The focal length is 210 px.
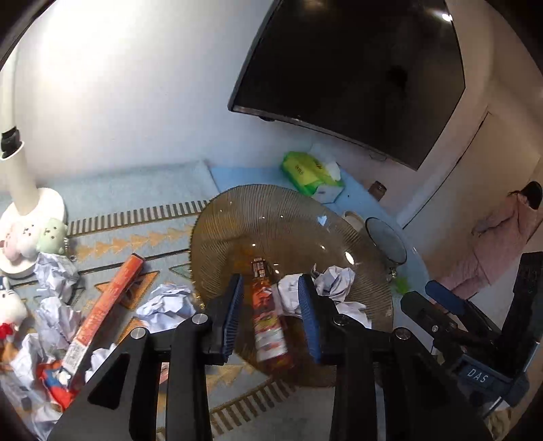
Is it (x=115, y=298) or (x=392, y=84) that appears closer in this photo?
(x=115, y=298)

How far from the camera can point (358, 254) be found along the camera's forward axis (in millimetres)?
311

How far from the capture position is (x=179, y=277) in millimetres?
228

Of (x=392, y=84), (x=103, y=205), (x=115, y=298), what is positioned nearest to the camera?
(x=115, y=298)

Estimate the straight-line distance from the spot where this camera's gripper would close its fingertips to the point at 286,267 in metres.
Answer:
0.17

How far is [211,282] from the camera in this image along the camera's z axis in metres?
0.20

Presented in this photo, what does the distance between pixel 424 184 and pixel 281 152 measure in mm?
1639

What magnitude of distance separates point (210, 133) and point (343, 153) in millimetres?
422

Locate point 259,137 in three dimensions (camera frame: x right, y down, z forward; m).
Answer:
(-0.021, -0.187, 0.410)

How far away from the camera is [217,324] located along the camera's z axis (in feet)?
0.24

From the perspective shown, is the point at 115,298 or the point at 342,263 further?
the point at 342,263

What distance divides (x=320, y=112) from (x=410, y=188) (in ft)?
4.68

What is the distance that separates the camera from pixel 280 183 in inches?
18.44

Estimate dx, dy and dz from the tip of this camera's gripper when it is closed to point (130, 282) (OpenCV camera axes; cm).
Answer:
(-15.0, 2.6, 5.3)

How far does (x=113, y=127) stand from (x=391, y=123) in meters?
0.58

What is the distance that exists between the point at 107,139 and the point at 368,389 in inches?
15.51

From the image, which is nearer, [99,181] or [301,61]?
[301,61]

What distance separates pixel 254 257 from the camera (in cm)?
28.9

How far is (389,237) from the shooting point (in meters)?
0.36

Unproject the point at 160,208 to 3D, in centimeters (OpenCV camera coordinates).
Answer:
(-16.4, -2.7, 28.4)

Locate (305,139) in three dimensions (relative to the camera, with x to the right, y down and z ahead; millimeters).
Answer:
(91, -214, 480)

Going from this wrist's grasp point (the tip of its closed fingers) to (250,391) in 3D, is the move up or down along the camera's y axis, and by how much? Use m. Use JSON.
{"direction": "down", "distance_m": 0.137}

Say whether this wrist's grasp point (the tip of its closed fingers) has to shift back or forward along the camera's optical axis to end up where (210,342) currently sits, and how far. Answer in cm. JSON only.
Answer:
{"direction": "back", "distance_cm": 6.4}

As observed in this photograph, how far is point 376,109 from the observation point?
0.34 m

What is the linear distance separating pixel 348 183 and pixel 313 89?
278mm

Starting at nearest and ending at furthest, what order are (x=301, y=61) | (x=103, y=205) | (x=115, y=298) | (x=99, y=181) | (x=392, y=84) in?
(x=115, y=298) < (x=301, y=61) < (x=103, y=205) < (x=99, y=181) < (x=392, y=84)

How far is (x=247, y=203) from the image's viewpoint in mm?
286
